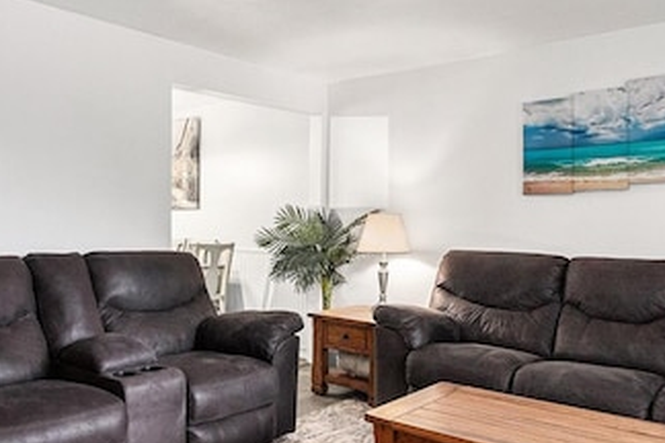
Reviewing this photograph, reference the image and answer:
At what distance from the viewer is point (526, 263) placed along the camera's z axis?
421cm

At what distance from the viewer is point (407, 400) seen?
2864mm

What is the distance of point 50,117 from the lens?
3.61m

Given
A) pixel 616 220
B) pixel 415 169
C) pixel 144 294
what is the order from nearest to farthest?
pixel 144 294, pixel 616 220, pixel 415 169

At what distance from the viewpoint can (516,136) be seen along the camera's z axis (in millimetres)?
4727

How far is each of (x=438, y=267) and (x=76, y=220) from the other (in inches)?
104

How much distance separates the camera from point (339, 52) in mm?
4731

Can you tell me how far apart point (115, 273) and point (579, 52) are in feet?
10.8

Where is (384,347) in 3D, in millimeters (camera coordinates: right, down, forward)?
(301, 768, 3974)

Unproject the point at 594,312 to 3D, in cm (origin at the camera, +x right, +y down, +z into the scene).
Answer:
(147, 53, 389)

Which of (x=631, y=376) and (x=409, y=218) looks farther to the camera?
(x=409, y=218)

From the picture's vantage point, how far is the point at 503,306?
4.16 meters

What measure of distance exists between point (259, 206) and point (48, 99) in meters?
2.64

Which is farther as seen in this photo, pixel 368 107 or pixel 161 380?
pixel 368 107

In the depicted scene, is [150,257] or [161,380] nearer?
[161,380]

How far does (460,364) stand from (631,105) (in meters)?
1.98

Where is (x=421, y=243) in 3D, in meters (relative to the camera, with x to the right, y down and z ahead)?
(0.67, 0.17, 5.14)

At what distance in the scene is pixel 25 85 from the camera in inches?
138

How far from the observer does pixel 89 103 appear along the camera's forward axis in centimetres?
382

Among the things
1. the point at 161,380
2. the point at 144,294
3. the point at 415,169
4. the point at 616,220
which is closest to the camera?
the point at 161,380

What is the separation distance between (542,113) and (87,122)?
2998 millimetres

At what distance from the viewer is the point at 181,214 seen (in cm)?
679

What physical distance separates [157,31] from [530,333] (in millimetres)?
2989
